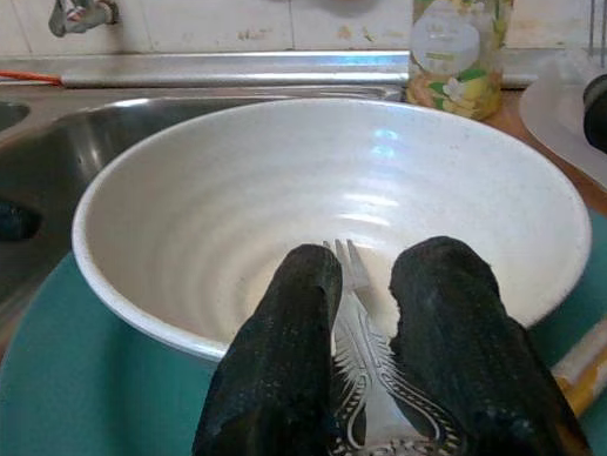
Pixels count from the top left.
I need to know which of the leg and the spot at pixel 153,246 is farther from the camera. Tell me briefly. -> I don't see a leg.
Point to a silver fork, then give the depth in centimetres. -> 379,438, 6 cm
